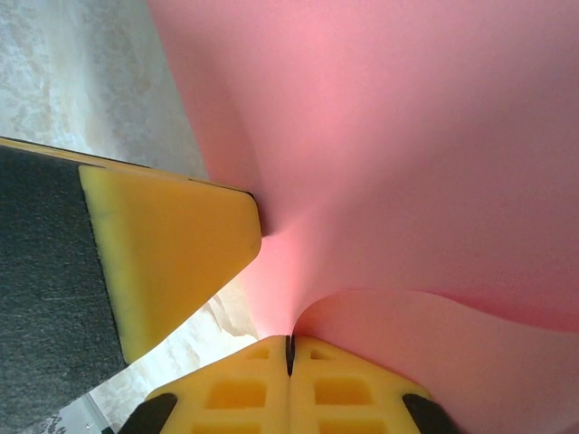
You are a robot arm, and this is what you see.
closer to camera (the spot at x=215, y=85 vs the spot at x=294, y=398): The spot at x=294, y=398.
closer to camera (the spot at x=22, y=396 vs the spot at x=229, y=229): The spot at x=22, y=396.
the spot at x=392, y=219 depth value: 6.3 cm.
